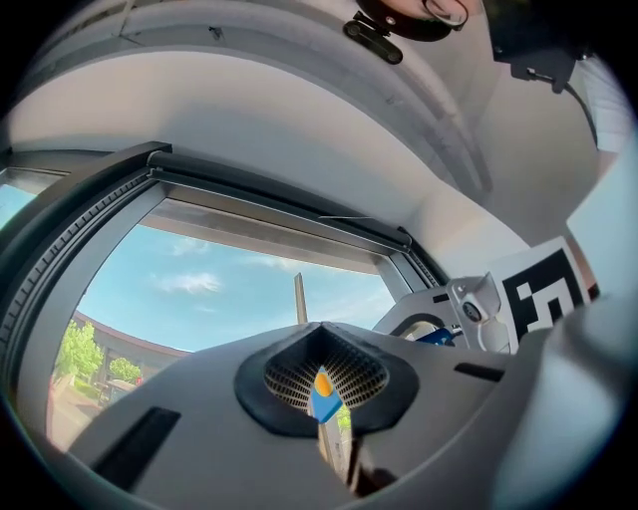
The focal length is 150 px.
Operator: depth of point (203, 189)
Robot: 24.2 centimeters
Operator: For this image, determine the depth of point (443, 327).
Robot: 9.9 centimeters
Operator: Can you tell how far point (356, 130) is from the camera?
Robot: 33.8 centimeters
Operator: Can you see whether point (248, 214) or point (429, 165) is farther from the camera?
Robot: Point (429, 165)
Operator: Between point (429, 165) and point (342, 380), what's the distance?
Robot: 65.9 centimeters
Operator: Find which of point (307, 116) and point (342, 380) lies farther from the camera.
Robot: Point (307, 116)
